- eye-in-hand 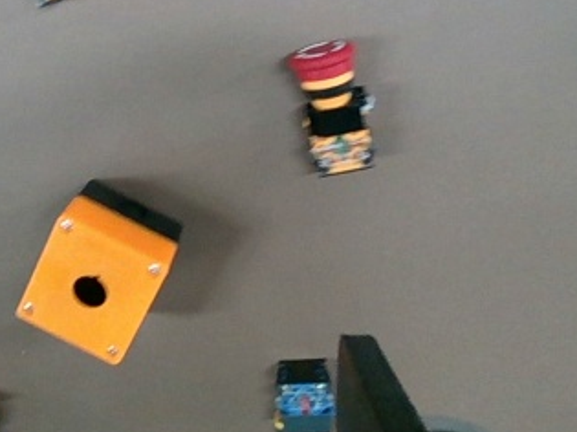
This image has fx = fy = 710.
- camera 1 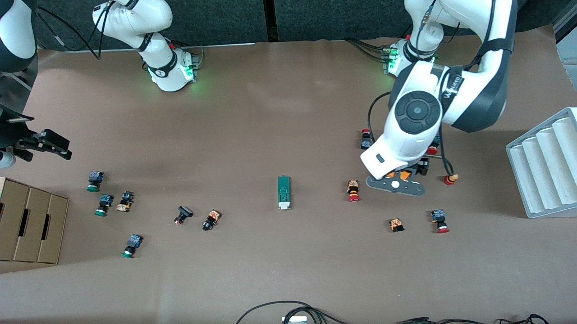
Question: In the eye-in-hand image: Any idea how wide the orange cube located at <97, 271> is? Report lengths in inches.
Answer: 2.9 inches

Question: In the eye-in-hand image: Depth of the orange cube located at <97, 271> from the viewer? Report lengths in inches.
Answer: 16.6 inches

